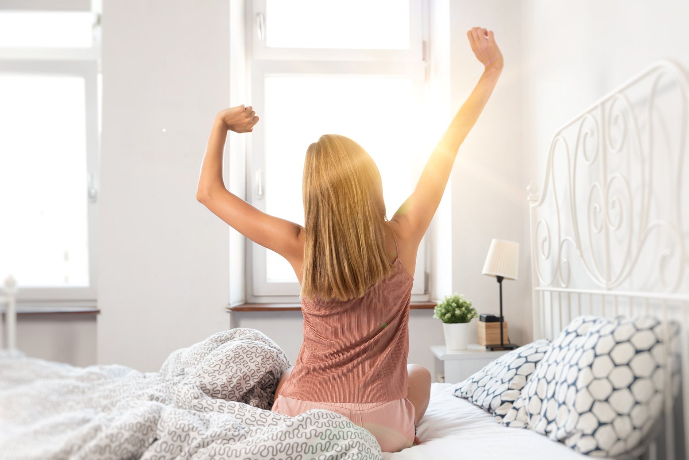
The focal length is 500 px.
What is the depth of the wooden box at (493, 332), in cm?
203.5
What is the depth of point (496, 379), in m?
1.376
